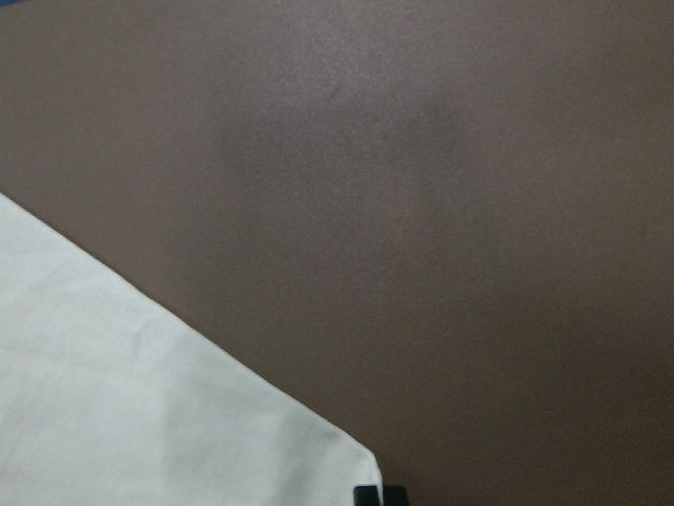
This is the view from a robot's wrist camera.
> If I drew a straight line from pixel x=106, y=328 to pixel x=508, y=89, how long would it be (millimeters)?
172mm
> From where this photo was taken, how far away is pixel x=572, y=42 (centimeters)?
18.0cm
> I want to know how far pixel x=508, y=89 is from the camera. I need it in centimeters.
18.0cm
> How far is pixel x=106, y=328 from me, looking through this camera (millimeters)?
179mm
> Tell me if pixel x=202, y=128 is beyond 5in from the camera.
yes
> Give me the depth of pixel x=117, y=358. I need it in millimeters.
177mm
